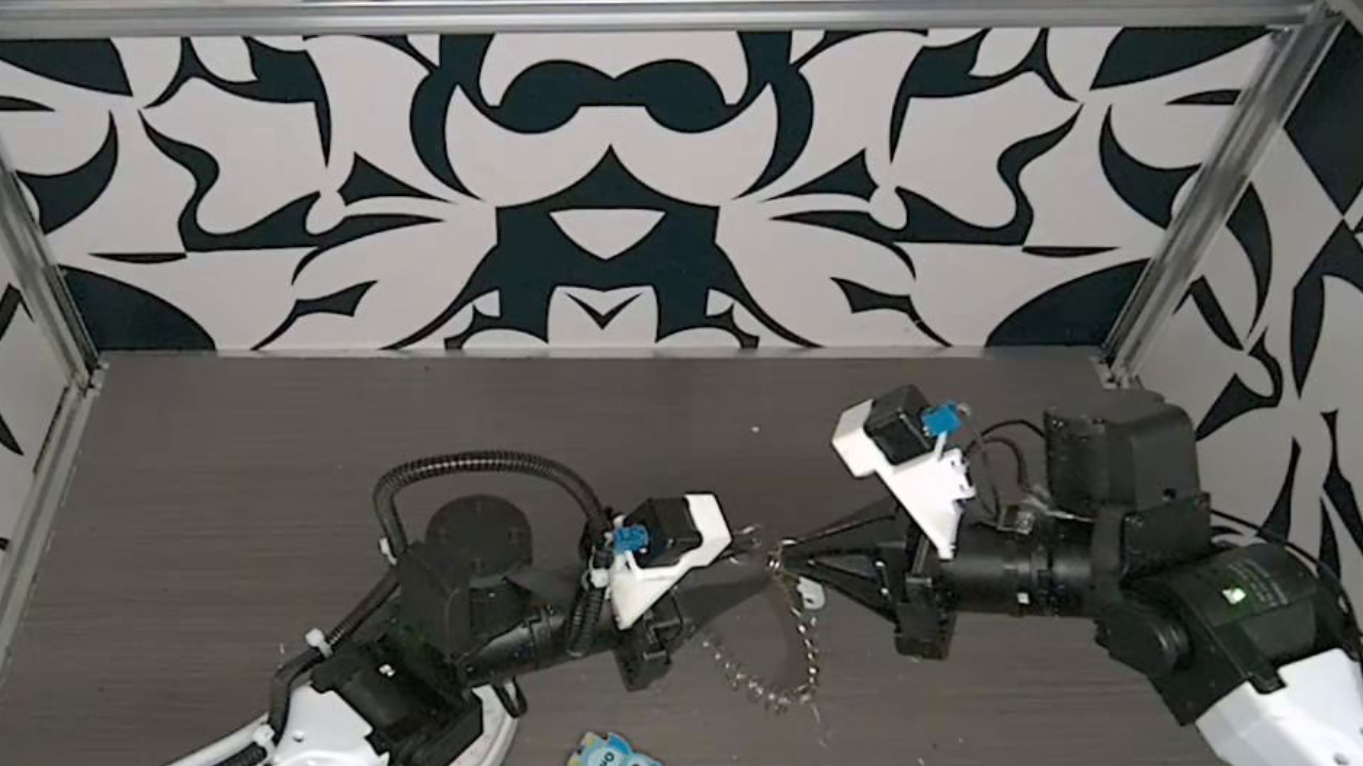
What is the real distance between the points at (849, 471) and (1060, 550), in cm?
11.5
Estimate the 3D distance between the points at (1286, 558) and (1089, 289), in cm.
77.5
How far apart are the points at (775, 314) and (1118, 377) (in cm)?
40.8
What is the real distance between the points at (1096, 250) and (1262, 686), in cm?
82.1
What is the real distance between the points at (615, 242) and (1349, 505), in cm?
70.4
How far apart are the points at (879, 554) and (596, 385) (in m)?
0.656
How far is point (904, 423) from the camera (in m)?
0.571
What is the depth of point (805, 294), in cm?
121.8
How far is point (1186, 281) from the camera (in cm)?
115.9
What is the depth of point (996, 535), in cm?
59.7
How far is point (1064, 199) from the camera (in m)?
1.128
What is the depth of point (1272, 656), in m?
0.480
